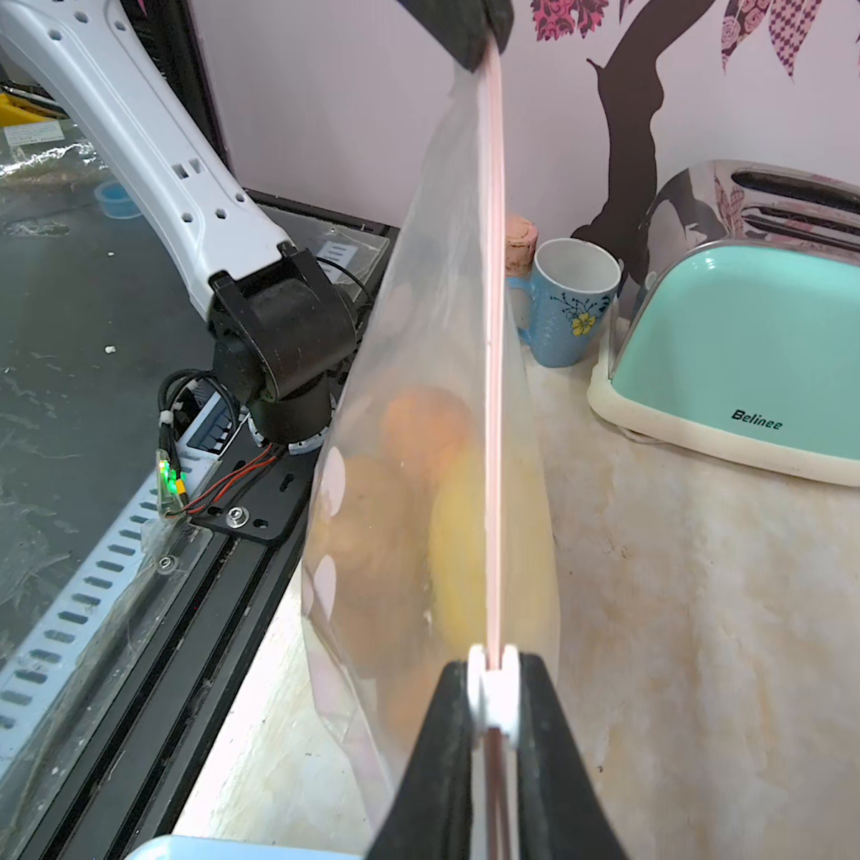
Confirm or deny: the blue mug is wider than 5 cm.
Yes.
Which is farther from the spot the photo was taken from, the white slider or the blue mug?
The blue mug.
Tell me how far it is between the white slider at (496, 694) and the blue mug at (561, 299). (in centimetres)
38.2 cm.
